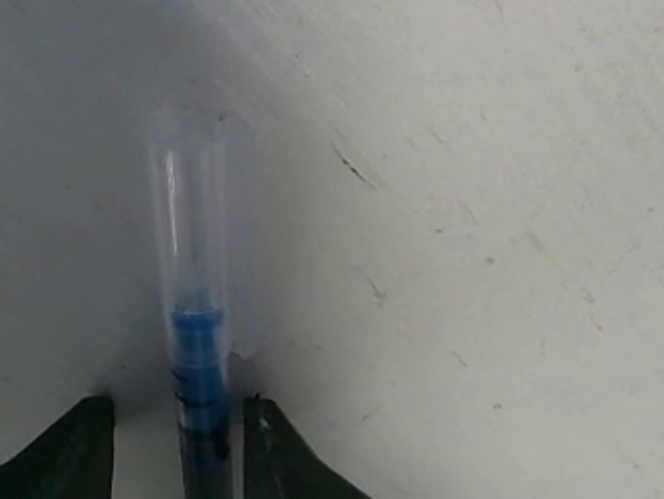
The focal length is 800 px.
How far does point (x=238, y=422) lie from the point of view of this shot, in centimeters? Roughly is fine. Just the number.
15
In this image, is point (x=451, y=370) over 30 centimeters away from the camera?
no
Point (x=486, y=311) vs point (x=275, y=140): is the first one nearer the camera?
no
Estimate the camera's range to point (x=506, y=260). In centimeters, please. Roughly is fine. Just the number.
14
Distance of point (x=587, y=218) from the lens, in centimeters? Roughly is fine. Just the number.
14
From this vantage point, how far off is point (x=372, y=222), in centimeters? Roughly is fine. Just the number.
13
